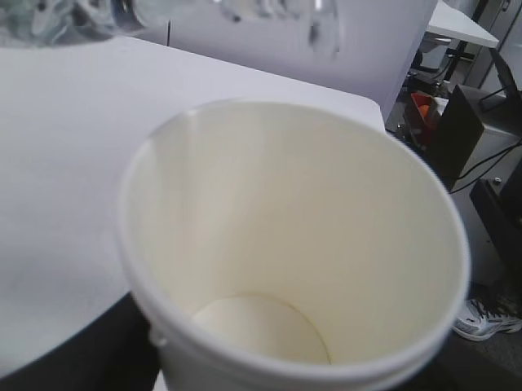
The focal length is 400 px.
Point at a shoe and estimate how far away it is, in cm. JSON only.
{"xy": [484, 317], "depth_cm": 117.5}
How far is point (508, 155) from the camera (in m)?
1.056
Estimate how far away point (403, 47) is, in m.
0.684
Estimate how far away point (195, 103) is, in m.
0.516
